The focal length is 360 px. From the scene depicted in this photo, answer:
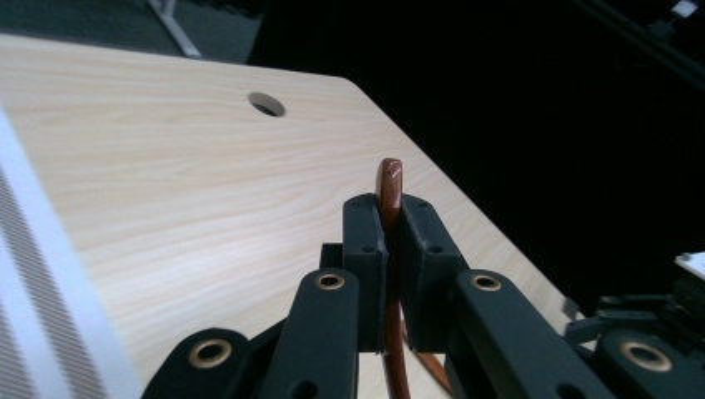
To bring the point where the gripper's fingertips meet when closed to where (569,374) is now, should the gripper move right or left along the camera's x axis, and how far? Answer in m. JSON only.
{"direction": "right", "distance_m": 0.020}

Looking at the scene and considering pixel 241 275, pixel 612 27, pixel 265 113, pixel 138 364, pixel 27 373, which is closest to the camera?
pixel 27 373

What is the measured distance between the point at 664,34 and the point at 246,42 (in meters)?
1.952

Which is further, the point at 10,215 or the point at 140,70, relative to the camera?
the point at 140,70

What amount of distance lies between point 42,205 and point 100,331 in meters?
0.094

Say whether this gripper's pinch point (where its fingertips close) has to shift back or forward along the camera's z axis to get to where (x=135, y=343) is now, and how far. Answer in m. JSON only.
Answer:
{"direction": "forward", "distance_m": 0.087}

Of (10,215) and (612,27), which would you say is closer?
(10,215)

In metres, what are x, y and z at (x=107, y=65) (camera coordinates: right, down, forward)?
(-0.238, -0.130, 0.347)

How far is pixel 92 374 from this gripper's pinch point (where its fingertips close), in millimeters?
176

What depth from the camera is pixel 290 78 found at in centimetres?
53.5

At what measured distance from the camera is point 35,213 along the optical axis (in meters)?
0.220

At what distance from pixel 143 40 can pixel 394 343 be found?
1926mm

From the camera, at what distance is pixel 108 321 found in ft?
0.658

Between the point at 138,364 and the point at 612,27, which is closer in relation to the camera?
the point at 138,364

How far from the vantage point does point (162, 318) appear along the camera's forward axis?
0.216 metres

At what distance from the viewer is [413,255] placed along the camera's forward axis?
0.084 m

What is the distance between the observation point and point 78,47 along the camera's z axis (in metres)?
0.344

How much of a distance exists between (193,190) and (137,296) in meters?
0.104

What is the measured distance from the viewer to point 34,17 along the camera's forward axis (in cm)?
134.1

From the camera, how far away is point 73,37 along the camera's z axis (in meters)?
1.376

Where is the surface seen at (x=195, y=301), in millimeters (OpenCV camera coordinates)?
(-103, 66, 234)

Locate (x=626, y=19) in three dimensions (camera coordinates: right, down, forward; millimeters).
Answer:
(706, -467, 925)

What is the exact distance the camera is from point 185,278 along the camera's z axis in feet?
0.792

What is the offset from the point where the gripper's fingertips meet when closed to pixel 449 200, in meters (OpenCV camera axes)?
(0.133, -0.007, 0.416)

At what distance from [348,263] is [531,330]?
37mm

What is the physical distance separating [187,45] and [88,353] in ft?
6.068

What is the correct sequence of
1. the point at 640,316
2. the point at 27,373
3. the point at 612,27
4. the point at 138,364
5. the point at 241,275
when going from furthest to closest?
the point at 612,27
the point at 640,316
the point at 241,275
the point at 138,364
the point at 27,373
